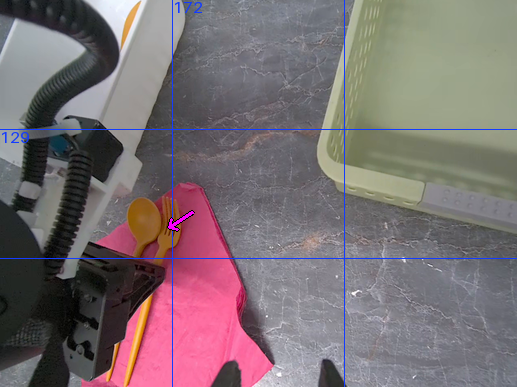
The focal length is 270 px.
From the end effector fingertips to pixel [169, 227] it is 21.8 centimetres.
